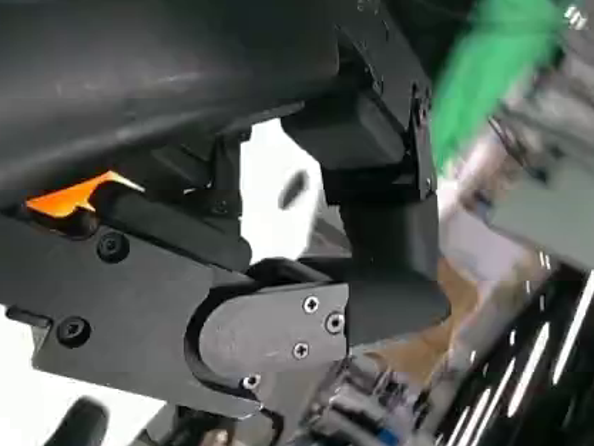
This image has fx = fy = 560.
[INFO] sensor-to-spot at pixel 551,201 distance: 134 cm
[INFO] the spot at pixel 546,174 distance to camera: 139 cm
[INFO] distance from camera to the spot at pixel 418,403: 418 cm
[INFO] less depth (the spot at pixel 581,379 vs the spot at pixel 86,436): the spot at pixel 86,436
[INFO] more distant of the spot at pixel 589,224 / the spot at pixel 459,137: the spot at pixel 589,224
